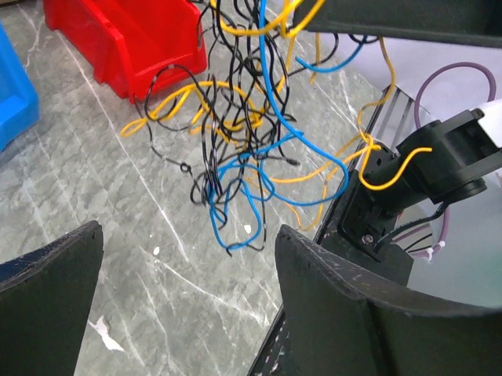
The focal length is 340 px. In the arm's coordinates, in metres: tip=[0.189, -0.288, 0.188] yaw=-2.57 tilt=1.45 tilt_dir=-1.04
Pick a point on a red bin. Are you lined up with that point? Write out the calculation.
Red bin: pixel (133, 35)
Going straight down, the gripper lands at: (120, 310)
Offset right in the image ≈ -0.034 m (measured parallel to the ground, though from here the point appears right of the landing spot)
Offset up in the image ≈ 0.337 m
Image right, in the arm's axes = (cos(yaw), sin(yaw)) = (cos(-2.57), sin(-2.57)) = (-0.841, -0.541)
Image up, in the arm's axes = (-sin(yaw), cos(yaw)) = (0.541, -0.841)
Move = offset right · image right + offset up · image up = -0.034 · (-0.841, -0.541) + 0.337 · (0.541, -0.841) = (0.211, -0.265) m
Target = tip + move = (0.189, -0.288) + (0.211, -0.265) = (0.400, -0.553) m
Length of the move = √(0.211² + (-0.265)²) = 0.339 m
Lined up (within 0.02 m)? 0.339 ≥ 0.02, so no
